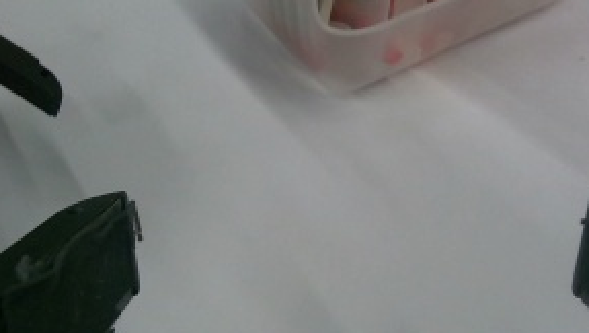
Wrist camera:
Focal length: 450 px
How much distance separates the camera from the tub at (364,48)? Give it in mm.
230 mm
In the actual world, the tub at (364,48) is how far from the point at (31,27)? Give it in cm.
23.7 cm
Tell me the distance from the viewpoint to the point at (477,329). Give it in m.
0.178 m
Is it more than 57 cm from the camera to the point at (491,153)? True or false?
false
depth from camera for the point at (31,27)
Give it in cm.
31.8 cm
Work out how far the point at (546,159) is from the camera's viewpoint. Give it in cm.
23.0 cm
